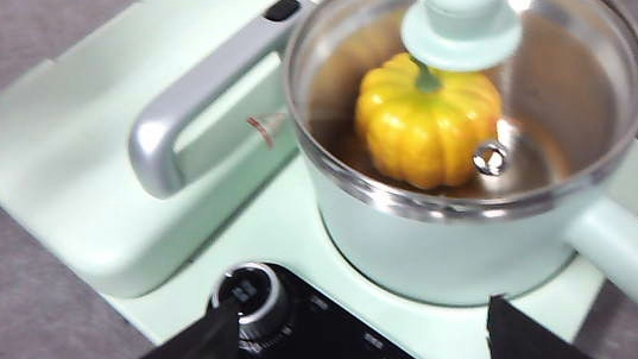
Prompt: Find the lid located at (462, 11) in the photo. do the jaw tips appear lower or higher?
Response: lower

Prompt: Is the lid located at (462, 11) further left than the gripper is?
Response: no

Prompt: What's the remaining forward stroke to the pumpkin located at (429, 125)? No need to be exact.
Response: 16 cm

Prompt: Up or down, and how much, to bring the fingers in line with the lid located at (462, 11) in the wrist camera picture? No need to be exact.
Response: up by 6 cm

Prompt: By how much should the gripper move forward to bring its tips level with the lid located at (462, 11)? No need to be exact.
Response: 11 cm

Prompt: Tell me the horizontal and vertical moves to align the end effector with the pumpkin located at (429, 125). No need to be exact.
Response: right by 3 cm, up by 0 cm

